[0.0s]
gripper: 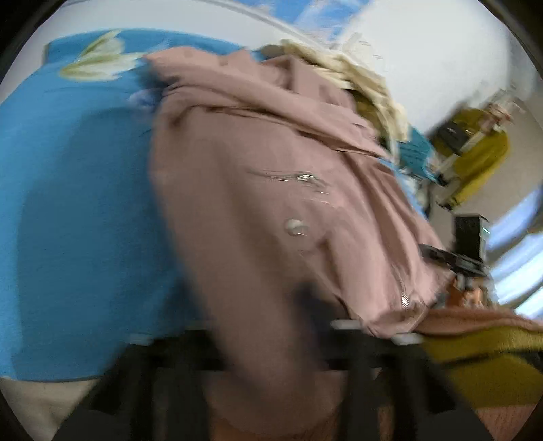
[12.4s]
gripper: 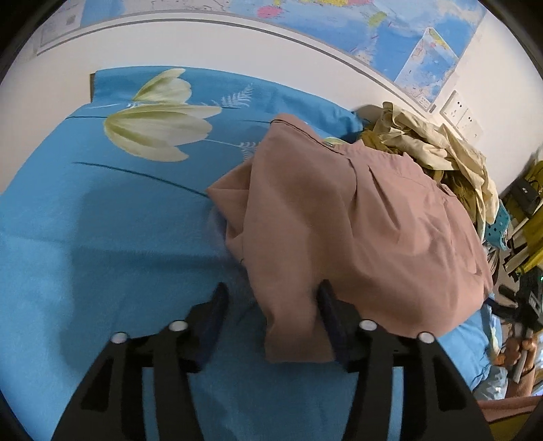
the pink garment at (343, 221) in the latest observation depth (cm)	12.3
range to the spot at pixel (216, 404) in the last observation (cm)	8.6
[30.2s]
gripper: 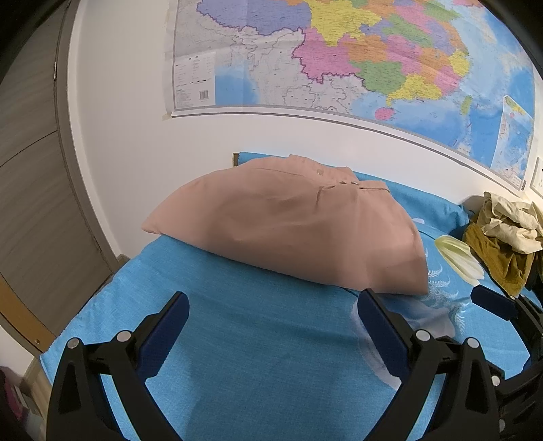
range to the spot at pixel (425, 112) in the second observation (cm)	33.4
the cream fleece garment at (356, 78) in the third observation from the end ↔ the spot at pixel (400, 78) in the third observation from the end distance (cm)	39.8
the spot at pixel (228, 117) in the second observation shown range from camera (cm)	25.0
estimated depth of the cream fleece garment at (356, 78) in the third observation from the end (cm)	37.2
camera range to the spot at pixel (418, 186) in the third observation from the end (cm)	103.2
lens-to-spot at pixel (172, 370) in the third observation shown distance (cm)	13.5
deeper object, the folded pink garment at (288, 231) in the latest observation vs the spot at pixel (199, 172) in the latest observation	spot at pixel (199, 172) in the latest observation
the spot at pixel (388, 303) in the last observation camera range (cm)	20.2
